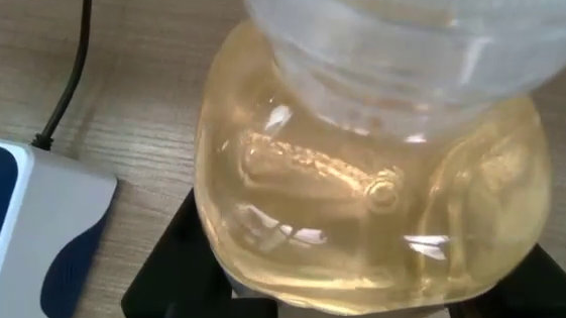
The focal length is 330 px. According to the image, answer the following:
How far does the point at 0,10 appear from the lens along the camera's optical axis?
10.22 inches

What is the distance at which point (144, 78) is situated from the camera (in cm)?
23.3

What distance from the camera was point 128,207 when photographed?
20.3 cm

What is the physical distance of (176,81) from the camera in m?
0.23

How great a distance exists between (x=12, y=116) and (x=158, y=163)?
0.11 metres

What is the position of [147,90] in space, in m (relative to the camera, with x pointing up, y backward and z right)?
(0.047, -0.230, -0.092)

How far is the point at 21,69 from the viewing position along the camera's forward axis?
0.789ft

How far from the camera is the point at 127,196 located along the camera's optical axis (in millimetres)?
205

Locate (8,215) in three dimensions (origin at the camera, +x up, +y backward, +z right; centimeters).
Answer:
(-2.1, -12.9, -10.4)

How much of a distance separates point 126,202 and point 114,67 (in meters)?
0.10

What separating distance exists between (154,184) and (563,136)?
26.2 cm

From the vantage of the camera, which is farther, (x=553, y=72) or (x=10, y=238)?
(x=553, y=72)

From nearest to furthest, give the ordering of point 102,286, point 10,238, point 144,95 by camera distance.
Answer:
point 10,238 → point 102,286 → point 144,95

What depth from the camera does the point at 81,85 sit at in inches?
9.18

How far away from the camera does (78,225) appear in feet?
0.55

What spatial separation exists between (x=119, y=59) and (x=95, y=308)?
0.16 m

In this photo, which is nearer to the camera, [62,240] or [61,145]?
[62,240]

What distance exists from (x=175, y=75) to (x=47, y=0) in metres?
0.13

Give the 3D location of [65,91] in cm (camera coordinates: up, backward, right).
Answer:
(4.3, -21.5, -13.8)

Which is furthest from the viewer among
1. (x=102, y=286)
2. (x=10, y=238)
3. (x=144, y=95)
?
(x=144, y=95)

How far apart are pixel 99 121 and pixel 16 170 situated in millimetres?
97

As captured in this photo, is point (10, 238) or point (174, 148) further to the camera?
point (174, 148)

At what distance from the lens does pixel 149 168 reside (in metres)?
0.21
